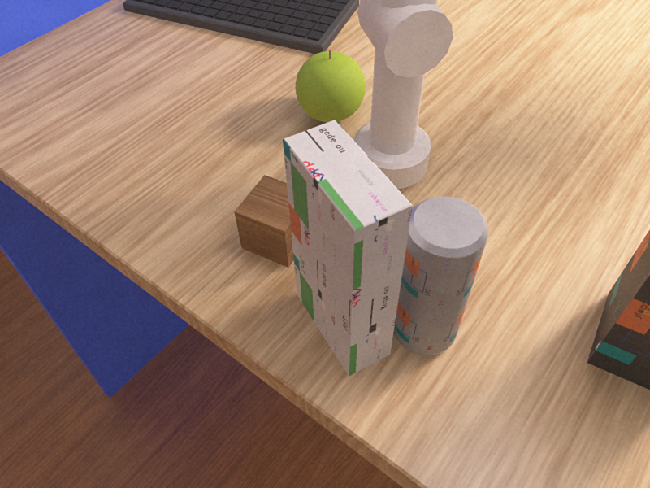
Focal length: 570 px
If I'm looking through this camera, how far away is the box @ 345,242?
33.4 cm
i need the depth for the point at 19,150
62.3 cm
Could you tell me how far apart the can @ 438,272 and the block @ 266,221 really are?
17.2 cm
Give an estimate of the distance between the box @ 345,242 and the point at 413,136.
25.1 cm
Judge whether the block @ 266,221 lies more than 110 cm away from the camera.
no
What's the camera depth reading for the can @ 438,272?
37.2 cm
